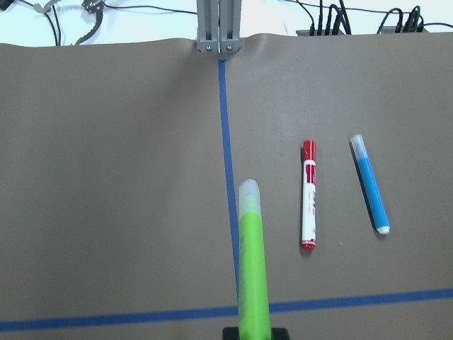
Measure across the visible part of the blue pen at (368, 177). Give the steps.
Real size: about 13.9 cm
Edges: (356, 134), (384, 234)
Size in pixels = sqrt((384 - 356)^2 + (234 - 134)^2) = 104 px
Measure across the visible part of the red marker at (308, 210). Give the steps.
Real size: about 14.8 cm
Edges: (308, 140), (308, 250)
Size in pixels = 250 - 140 = 110 px
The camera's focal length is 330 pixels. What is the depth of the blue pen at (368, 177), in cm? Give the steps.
Depth = focal length * real size / size in pixels = 330 * 13.9 / 104 = 44.1 cm
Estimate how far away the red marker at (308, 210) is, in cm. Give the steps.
Depth = focal length * real size / size in pixels = 330 * 14.8 / 110 = 44.4 cm
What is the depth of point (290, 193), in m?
0.427
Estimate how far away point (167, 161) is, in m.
0.442
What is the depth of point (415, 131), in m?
0.470
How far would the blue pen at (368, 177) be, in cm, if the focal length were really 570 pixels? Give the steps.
Depth = focal length * real size / size in pixels = 570 * 13.9 / 104 = 76.2 cm
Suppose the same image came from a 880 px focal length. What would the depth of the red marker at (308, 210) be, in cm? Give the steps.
Depth = focal length * real size / size in pixels = 880 * 14.8 / 110 = 118.4 cm
